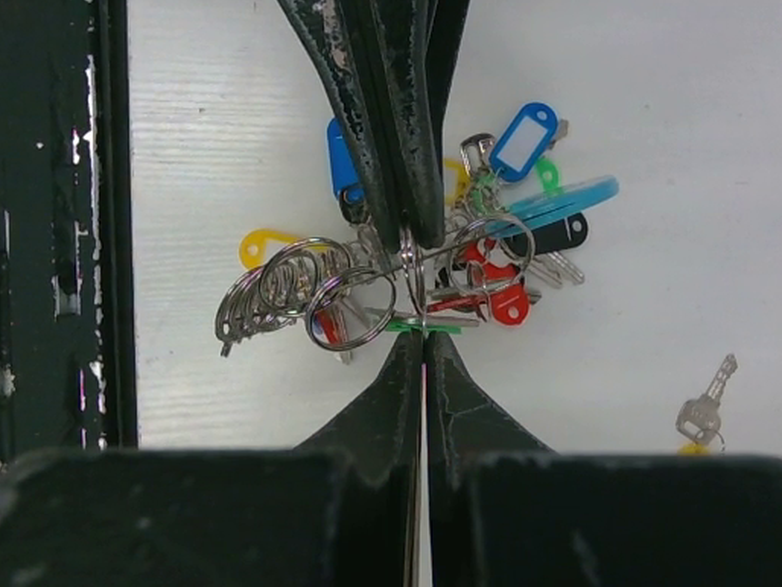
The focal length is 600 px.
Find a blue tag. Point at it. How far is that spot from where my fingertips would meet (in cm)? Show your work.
Where the fingertips would meet: at (426, 343), depth ~ 14.9 cm
Blue tag: at (522, 143), depth ~ 30.6 cm
Forward = object depth - fingertip depth = 30.6 - 14.9 = 15.7 cm
Right of the fingertips ~ 4.8 cm
Down from the fingertips ~ -8.5 cm
Distance = sqrt(forward**2 + right**2 + down**2) = sqrt(15.7**2 + 4.8**2 + (-8.5)**2) = 18.5 cm
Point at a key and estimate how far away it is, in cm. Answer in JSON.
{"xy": [699, 422], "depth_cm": 32.7}
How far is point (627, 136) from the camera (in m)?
0.321
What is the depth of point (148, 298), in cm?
28.1
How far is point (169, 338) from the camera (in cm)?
28.3
